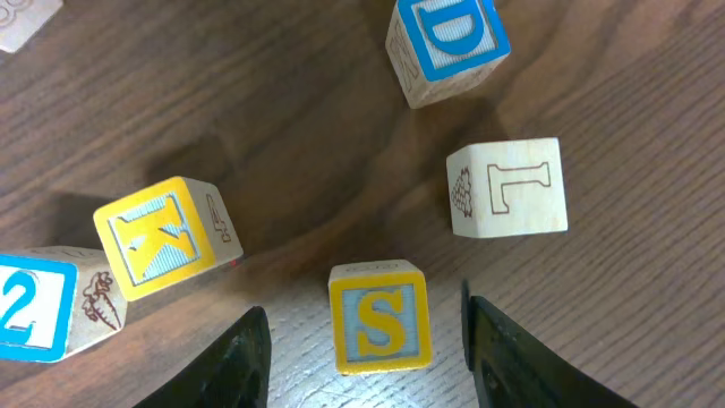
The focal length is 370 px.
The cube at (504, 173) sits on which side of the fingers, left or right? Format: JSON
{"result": "right"}
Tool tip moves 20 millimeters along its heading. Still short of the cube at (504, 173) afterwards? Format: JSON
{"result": true}
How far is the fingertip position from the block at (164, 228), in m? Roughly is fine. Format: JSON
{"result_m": 0.07}
